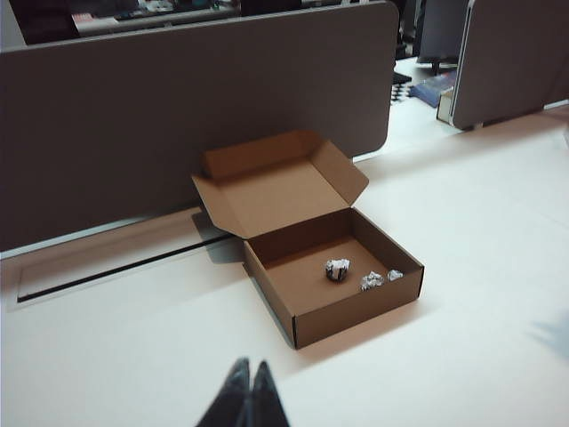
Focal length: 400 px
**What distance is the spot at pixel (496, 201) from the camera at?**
31.4 in

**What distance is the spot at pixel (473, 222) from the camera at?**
29.4 in

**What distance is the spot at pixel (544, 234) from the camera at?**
27.8 in

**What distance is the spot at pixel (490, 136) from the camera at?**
41.1 in

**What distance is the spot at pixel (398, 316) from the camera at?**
22.6 in

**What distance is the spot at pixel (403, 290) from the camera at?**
22.4 in

